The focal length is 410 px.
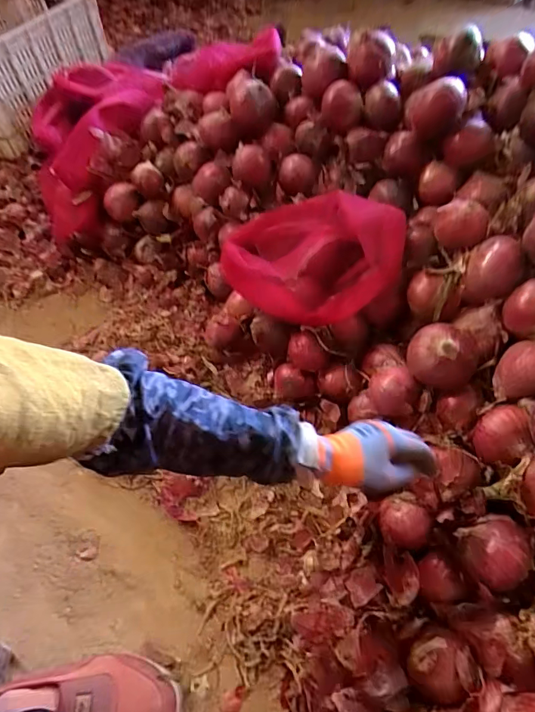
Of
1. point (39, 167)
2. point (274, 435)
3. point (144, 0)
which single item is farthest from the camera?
point (144, 0)

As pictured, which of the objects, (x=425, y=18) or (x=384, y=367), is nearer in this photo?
(x=384, y=367)

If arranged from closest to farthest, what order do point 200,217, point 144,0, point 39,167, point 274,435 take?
1. point 274,435
2. point 200,217
3. point 39,167
4. point 144,0

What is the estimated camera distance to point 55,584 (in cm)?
59.9

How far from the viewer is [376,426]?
0.453 metres

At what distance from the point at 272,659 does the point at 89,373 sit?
468 millimetres

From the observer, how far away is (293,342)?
703 millimetres

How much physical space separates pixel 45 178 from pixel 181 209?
48.7 centimetres

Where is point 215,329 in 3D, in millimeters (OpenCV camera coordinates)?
(-98, -51, 779)

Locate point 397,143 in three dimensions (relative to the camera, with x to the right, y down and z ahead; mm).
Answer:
(218, -356, 694)

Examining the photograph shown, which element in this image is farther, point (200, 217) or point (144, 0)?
point (144, 0)

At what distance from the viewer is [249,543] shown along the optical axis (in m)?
0.620

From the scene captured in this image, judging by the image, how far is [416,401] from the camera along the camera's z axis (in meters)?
0.600

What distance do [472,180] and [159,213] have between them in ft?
1.980

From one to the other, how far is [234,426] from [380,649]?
1.270 ft

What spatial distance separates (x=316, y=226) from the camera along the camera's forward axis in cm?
70.5

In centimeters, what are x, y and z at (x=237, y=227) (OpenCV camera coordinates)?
(-5.7, -24.2, 77.9)

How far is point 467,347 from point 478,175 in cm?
28.9

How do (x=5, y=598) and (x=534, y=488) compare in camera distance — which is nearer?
(x=534, y=488)

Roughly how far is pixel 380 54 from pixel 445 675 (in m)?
0.879

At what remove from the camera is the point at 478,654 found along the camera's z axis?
19.27 inches

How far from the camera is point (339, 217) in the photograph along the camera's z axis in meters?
0.696

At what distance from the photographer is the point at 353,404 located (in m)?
0.675
